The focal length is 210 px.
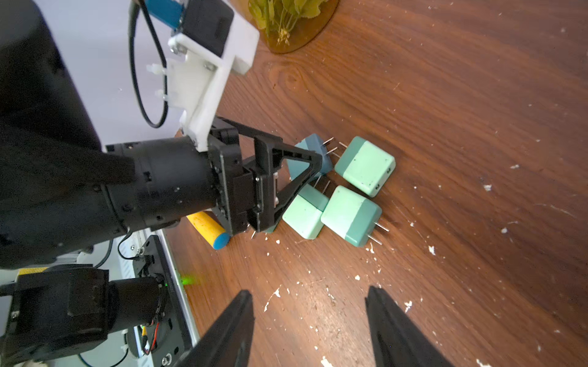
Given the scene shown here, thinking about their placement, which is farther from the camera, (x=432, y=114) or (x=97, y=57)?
(x=97, y=57)

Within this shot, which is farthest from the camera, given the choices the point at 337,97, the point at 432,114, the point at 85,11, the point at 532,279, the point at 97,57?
the point at 97,57

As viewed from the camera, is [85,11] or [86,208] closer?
[86,208]

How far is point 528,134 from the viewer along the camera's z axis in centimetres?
17.3

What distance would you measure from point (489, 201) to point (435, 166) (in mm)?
49

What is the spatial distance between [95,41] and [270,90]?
0.307m

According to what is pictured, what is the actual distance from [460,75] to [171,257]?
46.4 centimetres

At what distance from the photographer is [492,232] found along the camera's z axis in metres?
0.168

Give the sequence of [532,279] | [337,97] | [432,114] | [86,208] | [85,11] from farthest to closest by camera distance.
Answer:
[85,11]
[337,97]
[432,114]
[532,279]
[86,208]

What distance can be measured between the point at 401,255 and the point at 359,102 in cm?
17.3

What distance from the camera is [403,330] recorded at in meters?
0.066

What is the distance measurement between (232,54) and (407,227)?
20.2 centimetres

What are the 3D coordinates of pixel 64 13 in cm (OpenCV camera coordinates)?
(-36.6, -24.4, 31.6)

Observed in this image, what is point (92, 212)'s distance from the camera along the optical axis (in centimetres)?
12.1

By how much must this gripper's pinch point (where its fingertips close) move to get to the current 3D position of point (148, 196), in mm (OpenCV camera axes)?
(-102, -44, 40)

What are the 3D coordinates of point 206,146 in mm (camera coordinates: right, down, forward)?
(-71, -27, 151)

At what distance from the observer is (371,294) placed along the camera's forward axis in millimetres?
90

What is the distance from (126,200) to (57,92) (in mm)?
66

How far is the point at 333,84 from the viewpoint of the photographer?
0.943ft

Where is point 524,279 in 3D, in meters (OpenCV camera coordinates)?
(0.164, 0.066, 0.152)

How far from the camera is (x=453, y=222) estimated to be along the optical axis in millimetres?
182

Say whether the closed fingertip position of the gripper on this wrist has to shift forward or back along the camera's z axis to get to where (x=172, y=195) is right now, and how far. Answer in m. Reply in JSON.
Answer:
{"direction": "forward", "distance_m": 0.048}

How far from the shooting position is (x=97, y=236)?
0.420ft

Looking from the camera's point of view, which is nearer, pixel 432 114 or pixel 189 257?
pixel 432 114

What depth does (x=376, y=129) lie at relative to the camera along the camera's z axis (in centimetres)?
23.9

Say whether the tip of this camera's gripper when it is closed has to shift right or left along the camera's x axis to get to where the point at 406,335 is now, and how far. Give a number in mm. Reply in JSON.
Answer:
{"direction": "right", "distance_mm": 32}

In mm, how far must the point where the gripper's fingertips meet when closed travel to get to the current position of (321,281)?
137
